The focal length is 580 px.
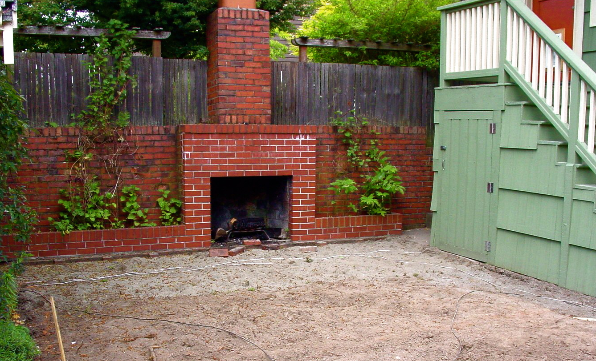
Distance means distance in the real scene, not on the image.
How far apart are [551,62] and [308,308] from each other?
11.4 ft

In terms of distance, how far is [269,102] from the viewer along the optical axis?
7.60 m

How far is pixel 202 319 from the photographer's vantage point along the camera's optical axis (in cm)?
485

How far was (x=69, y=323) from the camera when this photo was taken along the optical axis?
4.72 m

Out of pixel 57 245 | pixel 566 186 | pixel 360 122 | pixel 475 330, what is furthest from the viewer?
pixel 360 122

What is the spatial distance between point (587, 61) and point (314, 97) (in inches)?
135

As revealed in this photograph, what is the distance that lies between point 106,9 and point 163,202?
3.14m

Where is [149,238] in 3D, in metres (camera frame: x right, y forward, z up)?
(-1.81, 7.12, -0.71)

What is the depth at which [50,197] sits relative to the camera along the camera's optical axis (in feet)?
22.3

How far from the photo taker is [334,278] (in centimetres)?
627

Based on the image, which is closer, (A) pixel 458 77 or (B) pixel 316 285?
(B) pixel 316 285

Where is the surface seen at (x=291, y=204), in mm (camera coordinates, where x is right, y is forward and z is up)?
(-92, 7787, -319)

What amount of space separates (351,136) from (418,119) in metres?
1.21

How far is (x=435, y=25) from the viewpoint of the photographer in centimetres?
894

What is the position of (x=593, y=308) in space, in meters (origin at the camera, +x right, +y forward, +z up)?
(2.65, 5.18, -1.15)

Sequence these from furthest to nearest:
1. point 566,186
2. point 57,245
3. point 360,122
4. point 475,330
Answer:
point 360,122 → point 57,245 → point 566,186 → point 475,330

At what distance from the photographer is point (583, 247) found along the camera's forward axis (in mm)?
5493

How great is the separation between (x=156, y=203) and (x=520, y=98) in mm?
4517

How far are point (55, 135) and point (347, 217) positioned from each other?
12.6 ft

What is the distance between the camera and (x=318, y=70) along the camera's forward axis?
802 centimetres

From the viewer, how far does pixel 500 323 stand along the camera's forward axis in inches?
188
